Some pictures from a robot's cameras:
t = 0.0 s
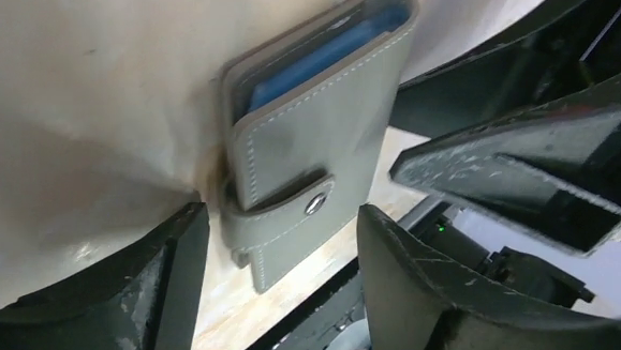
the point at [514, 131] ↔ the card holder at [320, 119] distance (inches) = 2.7
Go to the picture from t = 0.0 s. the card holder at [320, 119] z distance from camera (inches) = 5.5
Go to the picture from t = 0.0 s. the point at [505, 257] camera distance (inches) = 18.3
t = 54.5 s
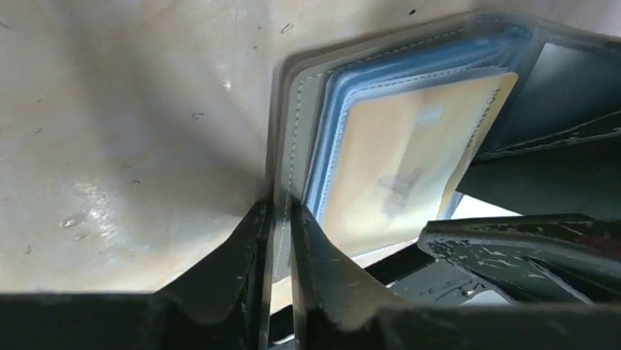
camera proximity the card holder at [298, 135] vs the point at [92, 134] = point at [92, 134]
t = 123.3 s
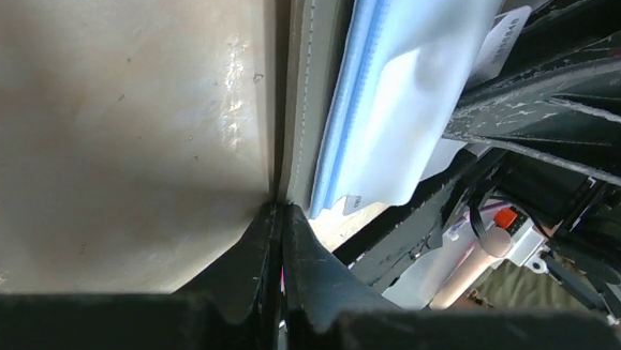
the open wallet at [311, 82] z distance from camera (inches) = 4.2
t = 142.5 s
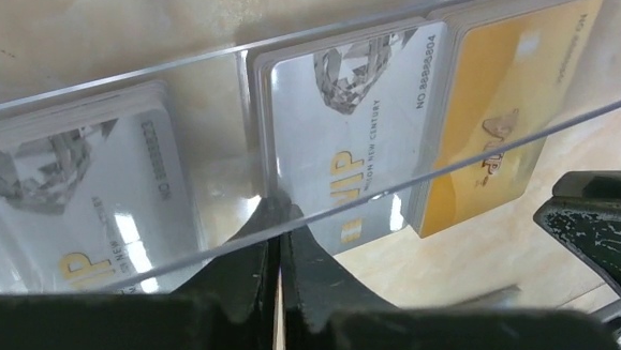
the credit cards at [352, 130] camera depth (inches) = 5.5
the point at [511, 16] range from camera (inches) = 5.3
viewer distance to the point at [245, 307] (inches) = 2.7
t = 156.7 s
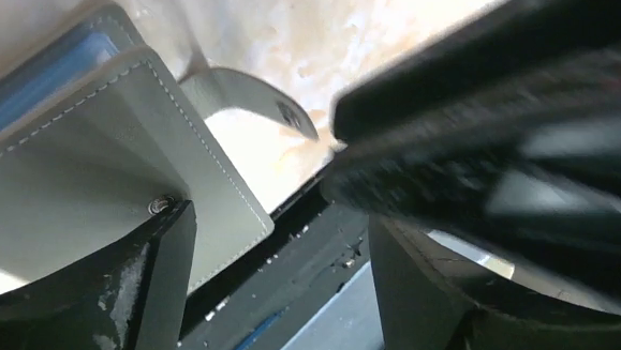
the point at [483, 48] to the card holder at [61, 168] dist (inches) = 4.0
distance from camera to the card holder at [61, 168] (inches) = 4.4
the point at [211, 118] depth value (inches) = 7.0
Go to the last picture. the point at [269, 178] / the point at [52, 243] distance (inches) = 4.6
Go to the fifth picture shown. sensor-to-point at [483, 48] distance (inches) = 3.4
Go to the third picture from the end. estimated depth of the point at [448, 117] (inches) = 5.8
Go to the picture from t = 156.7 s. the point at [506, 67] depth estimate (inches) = 3.5
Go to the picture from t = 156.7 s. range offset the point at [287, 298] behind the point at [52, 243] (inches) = 7.6
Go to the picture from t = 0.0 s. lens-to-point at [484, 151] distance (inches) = 6.5
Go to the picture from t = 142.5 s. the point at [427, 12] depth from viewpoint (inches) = 5.5
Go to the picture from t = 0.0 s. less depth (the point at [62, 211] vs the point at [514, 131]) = point at [62, 211]
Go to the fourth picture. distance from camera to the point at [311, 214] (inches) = 6.1
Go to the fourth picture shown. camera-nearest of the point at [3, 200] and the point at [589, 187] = point at [3, 200]
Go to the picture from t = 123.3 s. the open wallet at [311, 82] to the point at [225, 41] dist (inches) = 1.0
